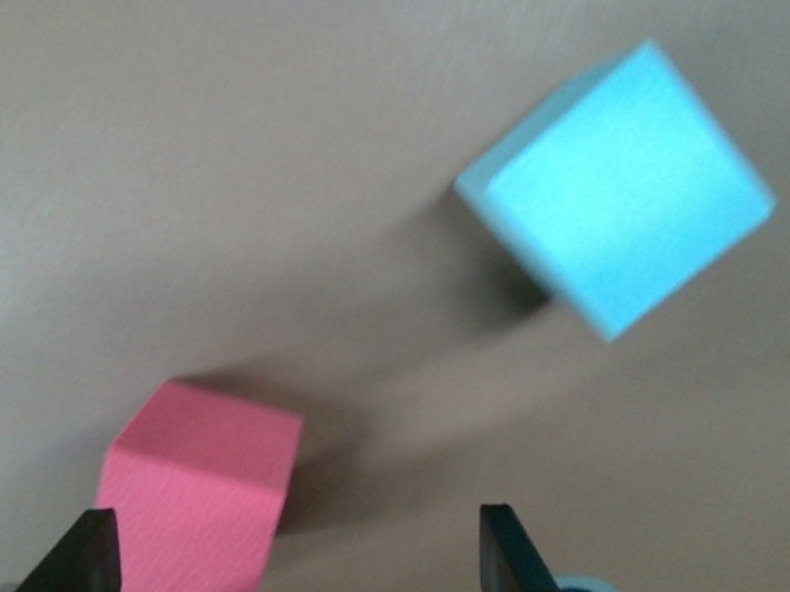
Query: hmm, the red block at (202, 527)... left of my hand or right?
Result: Left
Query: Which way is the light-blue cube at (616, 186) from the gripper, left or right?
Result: Right
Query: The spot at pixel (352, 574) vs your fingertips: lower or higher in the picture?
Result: Lower
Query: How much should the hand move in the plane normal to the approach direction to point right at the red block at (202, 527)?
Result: Left by 1.4 in / down by 0.9 in
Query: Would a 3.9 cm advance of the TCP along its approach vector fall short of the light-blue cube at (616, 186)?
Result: No
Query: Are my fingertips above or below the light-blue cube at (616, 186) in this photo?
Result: Below
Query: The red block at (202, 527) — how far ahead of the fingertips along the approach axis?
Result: 1.5 in
